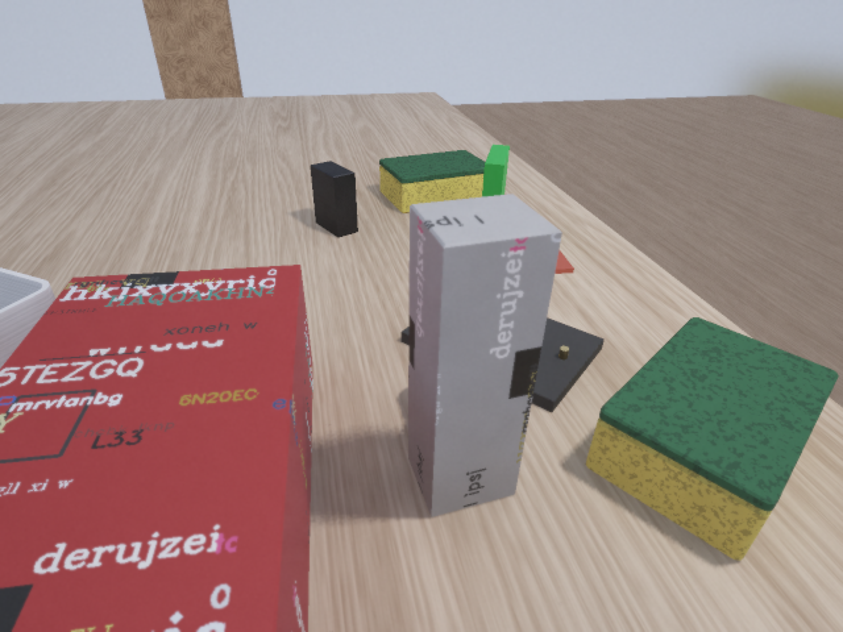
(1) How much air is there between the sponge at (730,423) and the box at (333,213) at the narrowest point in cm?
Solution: 28.7 cm
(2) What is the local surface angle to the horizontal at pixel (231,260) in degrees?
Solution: 0 deg
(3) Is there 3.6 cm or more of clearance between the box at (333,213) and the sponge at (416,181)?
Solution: Yes
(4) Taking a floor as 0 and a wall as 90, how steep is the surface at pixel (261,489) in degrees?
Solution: 0 deg
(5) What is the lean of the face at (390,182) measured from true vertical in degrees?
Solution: 1 deg
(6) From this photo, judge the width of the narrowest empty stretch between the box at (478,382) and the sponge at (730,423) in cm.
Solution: 4.0 cm
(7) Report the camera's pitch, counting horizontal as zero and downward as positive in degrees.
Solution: 33 deg
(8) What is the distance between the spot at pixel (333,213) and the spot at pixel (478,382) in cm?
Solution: 30.5 cm
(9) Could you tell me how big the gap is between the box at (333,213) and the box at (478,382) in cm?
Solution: 26.2 cm
